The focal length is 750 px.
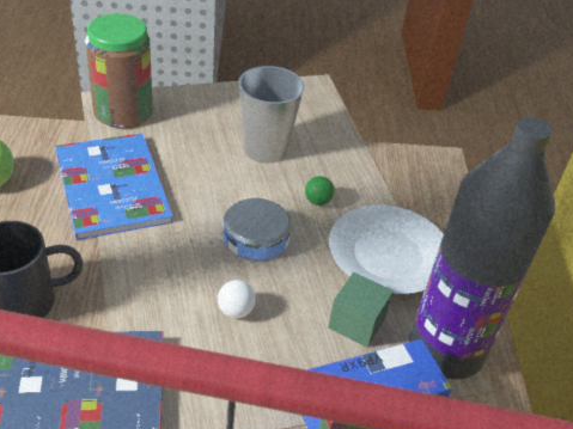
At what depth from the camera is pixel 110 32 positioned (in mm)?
1015

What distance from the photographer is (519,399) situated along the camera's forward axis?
0.818 metres

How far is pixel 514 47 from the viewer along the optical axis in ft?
8.517

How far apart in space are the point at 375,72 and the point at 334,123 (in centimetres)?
130.4

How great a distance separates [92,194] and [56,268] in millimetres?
123

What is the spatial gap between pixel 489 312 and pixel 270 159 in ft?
1.393

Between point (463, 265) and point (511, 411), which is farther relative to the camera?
point (463, 265)

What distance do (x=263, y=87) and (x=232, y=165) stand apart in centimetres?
11.8

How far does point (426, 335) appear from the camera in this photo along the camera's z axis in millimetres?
808

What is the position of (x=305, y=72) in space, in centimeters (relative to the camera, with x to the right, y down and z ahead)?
(5.9, -44.6, 236.6)

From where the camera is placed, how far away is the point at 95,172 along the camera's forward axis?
1003 millimetres

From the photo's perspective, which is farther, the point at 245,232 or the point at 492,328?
the point at 245,232

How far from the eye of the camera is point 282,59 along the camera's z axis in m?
2.410

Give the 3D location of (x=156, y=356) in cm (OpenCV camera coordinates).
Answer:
(-4.8, 5.2, 27.5)

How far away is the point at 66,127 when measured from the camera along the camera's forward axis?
109.0cm

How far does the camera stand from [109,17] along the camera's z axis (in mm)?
1044

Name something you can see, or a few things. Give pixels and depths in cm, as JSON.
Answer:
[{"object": "cup", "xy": [268, 117], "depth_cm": 100.2}, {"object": "can", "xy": [256, 228], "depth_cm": 92.0}, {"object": "book", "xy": [55, 408], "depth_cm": 73.7}]
